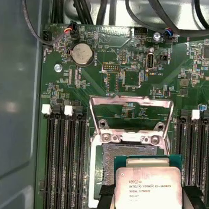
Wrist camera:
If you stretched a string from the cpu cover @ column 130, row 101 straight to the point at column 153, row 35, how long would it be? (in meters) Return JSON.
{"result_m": 0.068}
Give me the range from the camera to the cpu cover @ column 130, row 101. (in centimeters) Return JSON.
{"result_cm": 21.8}
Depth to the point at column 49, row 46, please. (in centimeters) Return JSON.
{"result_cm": 23.4}
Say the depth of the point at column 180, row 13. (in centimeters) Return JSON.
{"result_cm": 23.3}
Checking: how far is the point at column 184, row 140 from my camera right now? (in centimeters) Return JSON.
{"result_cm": 21.5}
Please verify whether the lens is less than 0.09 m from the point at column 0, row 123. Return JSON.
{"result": false}
